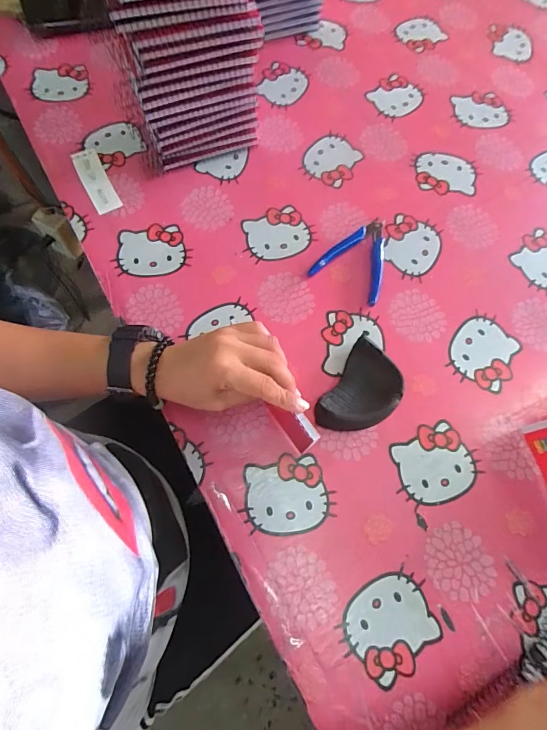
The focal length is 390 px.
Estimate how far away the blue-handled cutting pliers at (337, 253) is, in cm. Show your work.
Edges: (373, 222), (373, 306)
Real size across the view: about 10.2 cm
Size in the image = 306 - 222 = 84 px
Depth = focal length * real size / size in the image = 390 * 10.2 / 84 = 47.4 cm
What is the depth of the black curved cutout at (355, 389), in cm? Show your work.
Edges: (378, 347), (324, 429)
Real size across the view: about 10.2 cm
Size in the image = sqrt((378 - 324)^2 + (429 - 347)^2) = 98 px
Depth = focal length * real size / size in the image = 390 * 10.2 / 98 = 40.6 cm
